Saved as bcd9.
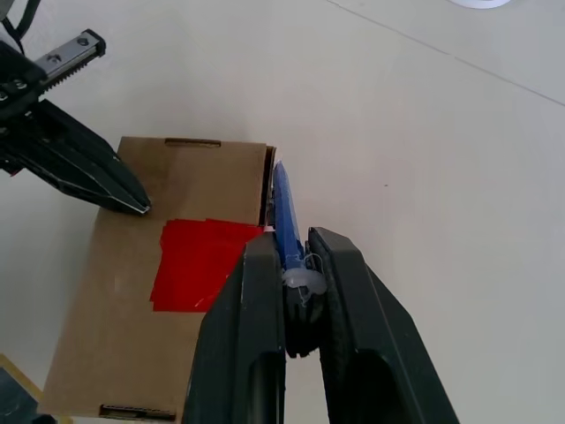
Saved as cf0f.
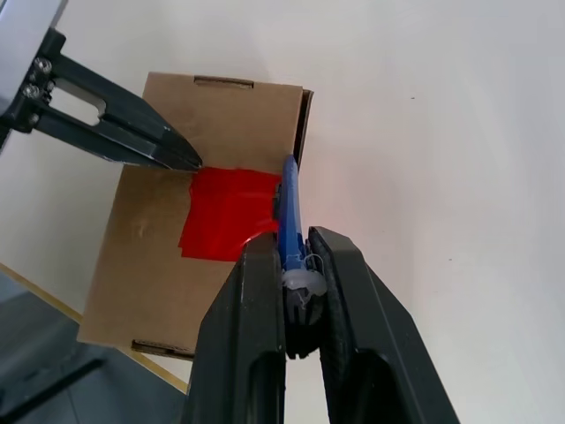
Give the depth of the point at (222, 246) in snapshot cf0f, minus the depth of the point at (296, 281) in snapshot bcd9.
8.0 centimetres
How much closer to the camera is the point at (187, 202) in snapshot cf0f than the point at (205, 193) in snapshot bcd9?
2.6 centimetres
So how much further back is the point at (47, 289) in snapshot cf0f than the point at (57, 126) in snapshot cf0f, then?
10.8 centimetres
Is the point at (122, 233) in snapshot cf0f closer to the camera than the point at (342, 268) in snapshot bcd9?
nope
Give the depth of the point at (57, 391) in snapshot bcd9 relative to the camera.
14.1 centimetres
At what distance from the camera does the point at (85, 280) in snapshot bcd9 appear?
16.5 centimetres
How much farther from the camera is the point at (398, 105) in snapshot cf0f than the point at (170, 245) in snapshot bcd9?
7.8 centimetres
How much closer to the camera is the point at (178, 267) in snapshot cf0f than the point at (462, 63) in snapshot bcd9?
16.9 centimetres
